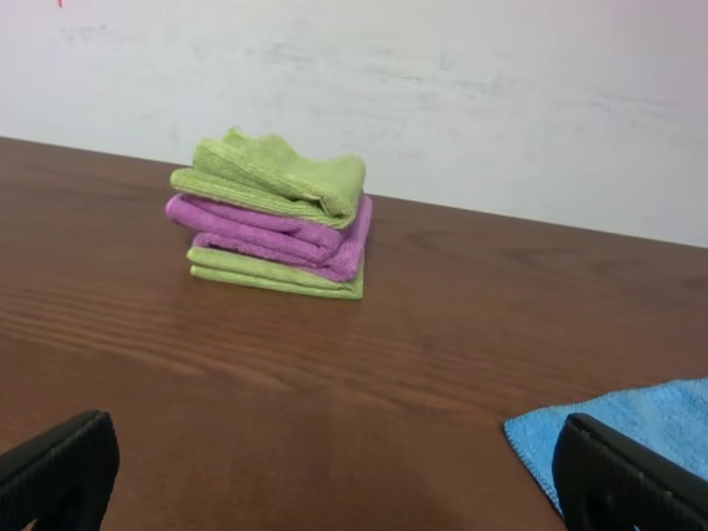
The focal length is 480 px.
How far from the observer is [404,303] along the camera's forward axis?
43.1 centimetres

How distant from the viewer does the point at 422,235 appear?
551 millimetres

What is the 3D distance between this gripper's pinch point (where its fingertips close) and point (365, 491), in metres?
0.198

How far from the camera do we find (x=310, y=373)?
0.341 metres

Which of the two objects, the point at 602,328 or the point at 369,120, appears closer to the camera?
the point at 602,328

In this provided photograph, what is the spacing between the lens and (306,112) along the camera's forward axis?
2.061 feet

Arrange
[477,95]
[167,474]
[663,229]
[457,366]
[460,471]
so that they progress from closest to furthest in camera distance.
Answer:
[167,474]
[460,471]
[457,366]
[477,95]
[663,229]

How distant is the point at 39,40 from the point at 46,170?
0.185m

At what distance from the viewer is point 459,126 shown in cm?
61.8

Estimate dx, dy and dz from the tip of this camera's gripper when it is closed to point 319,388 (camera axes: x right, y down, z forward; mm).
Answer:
(-19, 51, 234)

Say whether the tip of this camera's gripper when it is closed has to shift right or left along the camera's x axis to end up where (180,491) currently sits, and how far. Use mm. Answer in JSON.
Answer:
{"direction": "left", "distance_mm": 88}

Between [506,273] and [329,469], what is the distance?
30.3cm

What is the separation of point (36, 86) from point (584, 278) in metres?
0.734

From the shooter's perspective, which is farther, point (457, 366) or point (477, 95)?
point (477, 95)

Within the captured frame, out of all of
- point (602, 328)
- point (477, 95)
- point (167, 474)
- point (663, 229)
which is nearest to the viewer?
point (167, 474)

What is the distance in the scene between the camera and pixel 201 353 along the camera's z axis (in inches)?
13.44

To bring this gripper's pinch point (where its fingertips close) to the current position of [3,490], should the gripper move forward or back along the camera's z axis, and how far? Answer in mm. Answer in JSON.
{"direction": "back", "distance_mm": 32}

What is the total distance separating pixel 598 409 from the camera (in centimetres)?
35.1

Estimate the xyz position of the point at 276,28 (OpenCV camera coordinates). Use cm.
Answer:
(-9.6, -29.2, 58.4)

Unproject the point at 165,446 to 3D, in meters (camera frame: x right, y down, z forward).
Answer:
(-0.110, 0.105, 0.273)

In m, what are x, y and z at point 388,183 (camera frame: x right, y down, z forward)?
(0.047, -0.112, 0.662)

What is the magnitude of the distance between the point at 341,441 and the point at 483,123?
46.2cm

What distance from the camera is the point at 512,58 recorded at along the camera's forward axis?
1.890 feet

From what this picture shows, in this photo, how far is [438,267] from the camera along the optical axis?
493 mm

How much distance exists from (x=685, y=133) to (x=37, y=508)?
0.718 meters

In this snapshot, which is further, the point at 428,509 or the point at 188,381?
the point at 188,381

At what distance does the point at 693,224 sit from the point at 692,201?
34 mm
